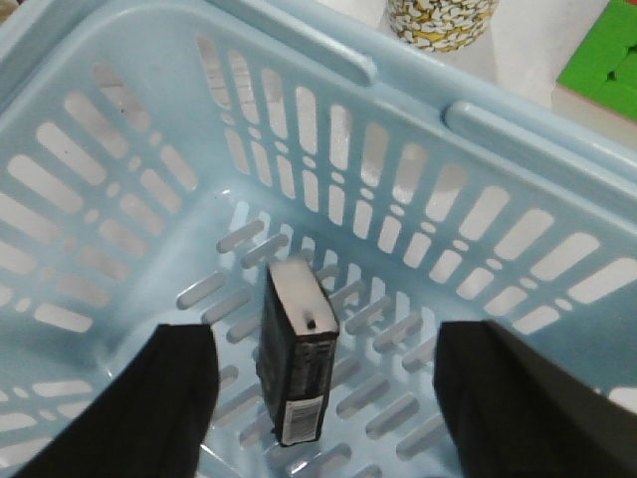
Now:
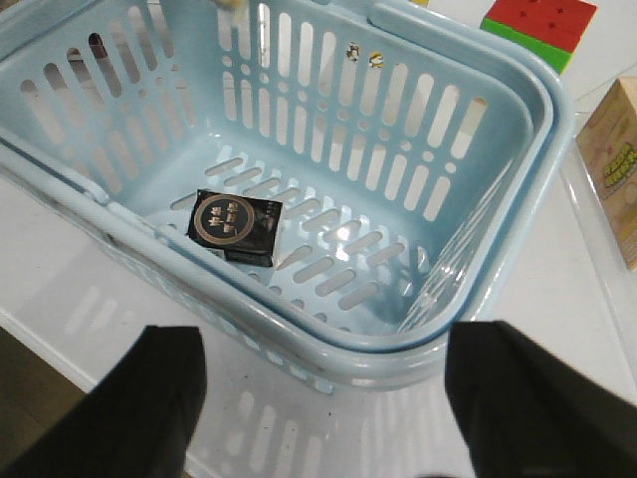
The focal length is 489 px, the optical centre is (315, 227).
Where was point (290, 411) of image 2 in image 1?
out of view
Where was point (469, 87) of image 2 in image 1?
[621, 244]
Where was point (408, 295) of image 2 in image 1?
hidden
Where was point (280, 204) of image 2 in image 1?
hidden
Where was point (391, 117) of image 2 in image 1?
[475, 233]
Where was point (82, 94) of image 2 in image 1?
[19, 233]
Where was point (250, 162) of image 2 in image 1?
[273, 227]
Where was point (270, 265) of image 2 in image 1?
hidden
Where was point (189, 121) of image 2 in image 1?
[189, 186]
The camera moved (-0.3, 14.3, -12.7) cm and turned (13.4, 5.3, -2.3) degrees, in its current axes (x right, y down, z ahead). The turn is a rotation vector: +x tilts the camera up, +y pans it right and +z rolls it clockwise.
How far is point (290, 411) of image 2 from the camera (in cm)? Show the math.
Match in image 1: out of view, so can't triangulate
Depth ≈ 35.7 cm
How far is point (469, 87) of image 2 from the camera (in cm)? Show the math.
Match in image 1: (621, 244)
Lens distortion: small
With the camera's turn undone = (621, 244) rotated by (-13.4, -5.3, 2.3) degrees = (568, 369)
Disparity in y = 369 − 87 = 282 px
Pixels from centre = 369 − 227 = 142 px
Depth = (focal length × move down − pixels from centre × move ahead) ÷ disparity = (489 × 14.3 − 142 × (-12.7)) ÷ 282 = (6992.7 − (-1803.4)) ÷ 282 = 8796.1 ÷ 282 = 31.2 cm
